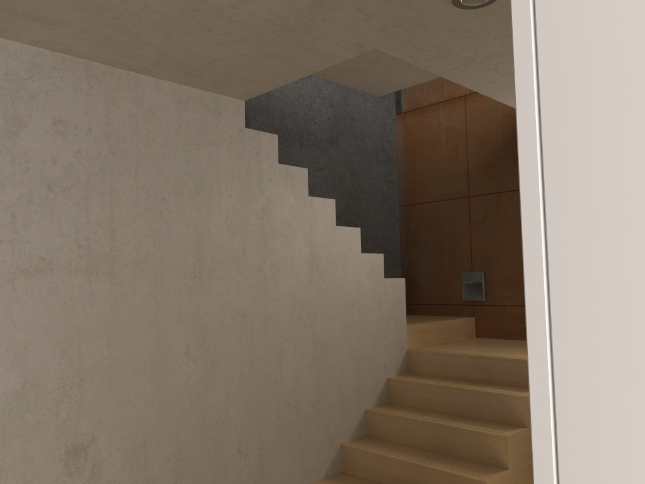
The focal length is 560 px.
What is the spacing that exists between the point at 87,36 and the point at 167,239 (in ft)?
3.35

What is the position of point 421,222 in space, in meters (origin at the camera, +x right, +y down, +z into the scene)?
(0.96, -0.19, 5.39)

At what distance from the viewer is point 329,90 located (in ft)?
16.4

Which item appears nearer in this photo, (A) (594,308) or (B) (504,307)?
(A) (594,308)

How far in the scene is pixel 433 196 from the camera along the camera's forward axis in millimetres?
5305

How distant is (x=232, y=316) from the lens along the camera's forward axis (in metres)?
3.14

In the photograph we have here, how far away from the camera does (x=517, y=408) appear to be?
3.35 m

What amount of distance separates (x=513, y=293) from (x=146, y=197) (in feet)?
10.5

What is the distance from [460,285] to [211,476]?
2.92m

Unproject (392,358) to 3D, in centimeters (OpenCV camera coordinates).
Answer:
(52, 86, 411)

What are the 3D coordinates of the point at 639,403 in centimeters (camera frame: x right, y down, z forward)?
(24, 12, 42)

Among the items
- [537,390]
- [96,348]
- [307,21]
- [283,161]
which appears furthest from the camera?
[283,161]

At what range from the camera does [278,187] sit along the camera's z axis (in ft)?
11.3

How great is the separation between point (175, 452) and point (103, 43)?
6.54ft

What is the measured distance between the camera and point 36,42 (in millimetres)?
2444

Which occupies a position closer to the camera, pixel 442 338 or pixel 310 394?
pixel 310 394

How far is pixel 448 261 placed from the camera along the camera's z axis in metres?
5.16

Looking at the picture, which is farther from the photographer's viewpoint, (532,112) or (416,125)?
(416,125)

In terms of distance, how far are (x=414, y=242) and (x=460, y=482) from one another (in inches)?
108

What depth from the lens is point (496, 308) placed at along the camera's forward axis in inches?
190

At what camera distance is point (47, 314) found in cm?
245

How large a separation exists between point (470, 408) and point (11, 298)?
2691mm

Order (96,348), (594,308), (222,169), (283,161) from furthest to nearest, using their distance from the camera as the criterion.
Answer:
1. (283,161)
2. (222,169)
3. (96,348)
4. (594,308)
